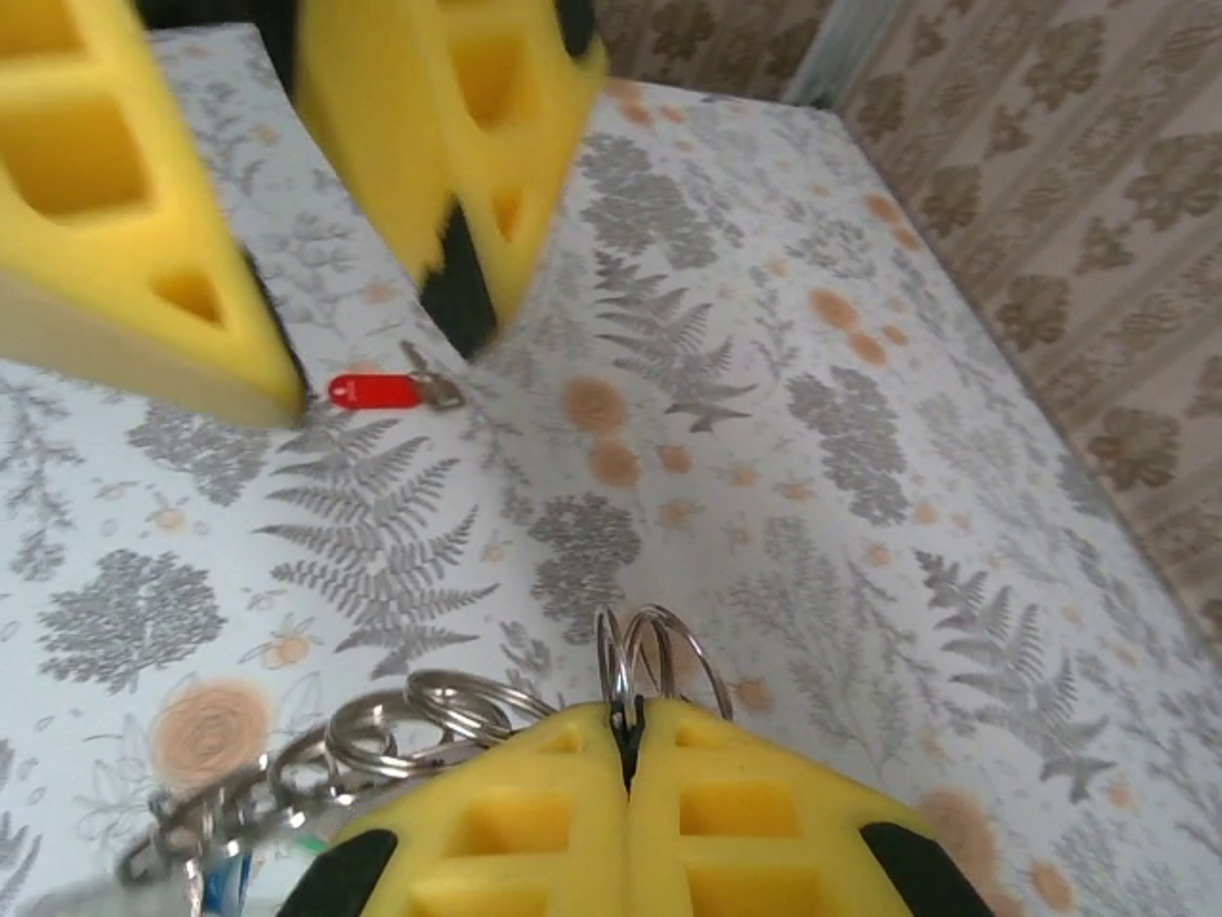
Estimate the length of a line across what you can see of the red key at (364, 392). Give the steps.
Real size ~ 4.5 cm
Opposite edges: (329, 392), (419, 392)
Size in the image = 419 - 329 = 90 px
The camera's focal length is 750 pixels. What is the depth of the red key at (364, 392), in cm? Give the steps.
Depth = focal length * real size / size in the image = 750 * 4.5 / 90 = 37.5 cm
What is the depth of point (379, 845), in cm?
6.2
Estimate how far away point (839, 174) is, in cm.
69.7
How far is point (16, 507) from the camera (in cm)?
30.6
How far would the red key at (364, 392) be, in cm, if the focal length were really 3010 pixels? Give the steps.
Depth = focal length * real size / size in the image = 3010 * 4.5 / 90 = 150.5 cm
